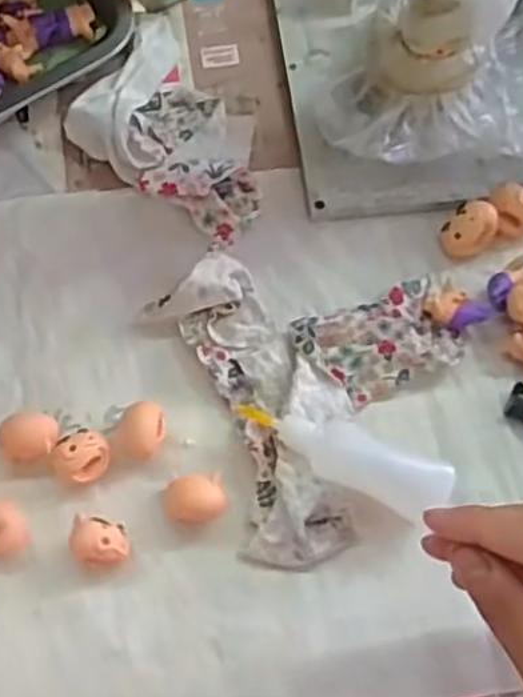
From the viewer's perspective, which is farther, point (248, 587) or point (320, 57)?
point (320, 57)

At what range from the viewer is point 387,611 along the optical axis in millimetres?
403

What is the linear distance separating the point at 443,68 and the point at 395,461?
0.22 m

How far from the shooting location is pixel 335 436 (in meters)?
0.40

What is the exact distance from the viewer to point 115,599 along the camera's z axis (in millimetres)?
386

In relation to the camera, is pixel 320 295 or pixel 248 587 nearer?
pixel 248 587

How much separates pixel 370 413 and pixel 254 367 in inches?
2.57

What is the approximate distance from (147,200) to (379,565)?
0.781 feet

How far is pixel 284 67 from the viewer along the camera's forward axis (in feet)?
1.66

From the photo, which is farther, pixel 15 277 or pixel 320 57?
pixel 320 57

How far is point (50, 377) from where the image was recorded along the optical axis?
42.3 cm

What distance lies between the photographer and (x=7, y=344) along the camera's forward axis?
0.43m

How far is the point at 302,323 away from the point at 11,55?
0.23m

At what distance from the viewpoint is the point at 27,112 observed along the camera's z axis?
19.08 inches

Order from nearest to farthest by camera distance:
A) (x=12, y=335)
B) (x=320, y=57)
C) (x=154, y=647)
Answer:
(x=154, y=647), (x=12, y=335), (x=320, y=57)

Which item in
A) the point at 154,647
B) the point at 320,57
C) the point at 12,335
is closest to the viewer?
the point at 154,647

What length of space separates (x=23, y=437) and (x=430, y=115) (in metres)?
0.28

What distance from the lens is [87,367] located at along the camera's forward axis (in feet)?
1.40

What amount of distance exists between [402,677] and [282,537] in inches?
3.29

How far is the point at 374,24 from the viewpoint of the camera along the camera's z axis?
46.6cm

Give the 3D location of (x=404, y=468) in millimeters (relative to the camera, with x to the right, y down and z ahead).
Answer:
(64, 56, 388)

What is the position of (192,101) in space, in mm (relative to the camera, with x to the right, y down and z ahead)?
(-42, -145, 483)

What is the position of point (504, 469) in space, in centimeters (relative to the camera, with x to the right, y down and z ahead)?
(11.8, 6.1, 43.0)
